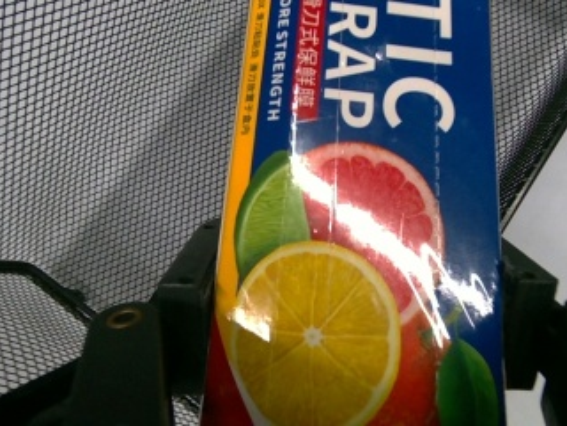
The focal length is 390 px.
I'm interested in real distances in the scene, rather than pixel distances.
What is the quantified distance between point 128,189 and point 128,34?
0.093 meters

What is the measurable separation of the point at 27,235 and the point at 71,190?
0.034 metres

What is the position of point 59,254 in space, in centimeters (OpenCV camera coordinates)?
(-12.1, 2.3, 21.5)

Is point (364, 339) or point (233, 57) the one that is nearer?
point (364, 339)

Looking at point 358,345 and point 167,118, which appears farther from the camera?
point 167,118

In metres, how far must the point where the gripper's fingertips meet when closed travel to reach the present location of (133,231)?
0.137

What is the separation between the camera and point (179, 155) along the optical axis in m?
0.215

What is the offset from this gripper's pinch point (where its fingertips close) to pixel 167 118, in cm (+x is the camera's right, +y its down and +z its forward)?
(-8.0, -6.0, 10.8)

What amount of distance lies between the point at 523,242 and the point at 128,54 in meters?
0.238

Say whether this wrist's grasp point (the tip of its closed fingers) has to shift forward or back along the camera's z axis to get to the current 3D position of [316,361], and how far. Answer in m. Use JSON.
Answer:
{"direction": "back", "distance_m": 0.052}

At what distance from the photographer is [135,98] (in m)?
0.224

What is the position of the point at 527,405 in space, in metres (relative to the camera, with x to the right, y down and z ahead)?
(0.112, 0.089, 0.170)

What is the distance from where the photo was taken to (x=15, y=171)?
226 millimetres

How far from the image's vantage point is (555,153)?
0.186m

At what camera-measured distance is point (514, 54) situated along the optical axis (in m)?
0.196

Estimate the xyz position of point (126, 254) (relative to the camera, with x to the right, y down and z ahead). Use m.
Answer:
(-0.083, 0.022, 0.209)

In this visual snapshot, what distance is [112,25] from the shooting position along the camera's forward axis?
0.765 feet

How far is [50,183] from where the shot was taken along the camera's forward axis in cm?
22.3

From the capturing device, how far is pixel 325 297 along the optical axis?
0.061 metres

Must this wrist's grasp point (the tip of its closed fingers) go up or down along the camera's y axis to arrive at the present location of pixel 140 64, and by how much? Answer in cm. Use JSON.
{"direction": "up", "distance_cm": 9.2}

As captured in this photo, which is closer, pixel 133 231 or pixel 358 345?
pixel 358 345

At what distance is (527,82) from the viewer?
19.3cm

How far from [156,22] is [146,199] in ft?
0.348

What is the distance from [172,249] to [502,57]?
202 millimetres

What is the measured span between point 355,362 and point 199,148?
17.5cm
